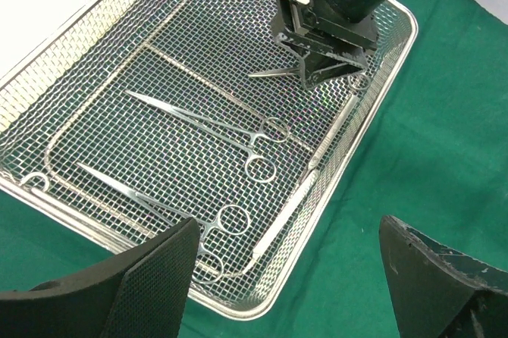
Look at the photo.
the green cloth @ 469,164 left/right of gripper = right
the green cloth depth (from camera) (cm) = 39
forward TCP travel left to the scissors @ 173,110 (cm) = 17
